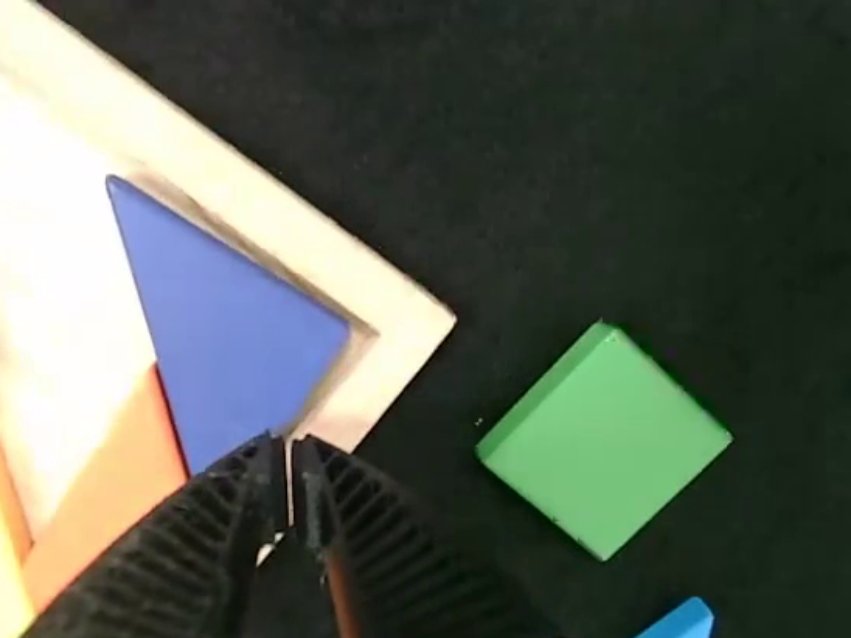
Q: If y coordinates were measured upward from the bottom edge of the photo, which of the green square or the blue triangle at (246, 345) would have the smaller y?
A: the green square
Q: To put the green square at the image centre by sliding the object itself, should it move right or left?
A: left
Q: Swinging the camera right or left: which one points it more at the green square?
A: right
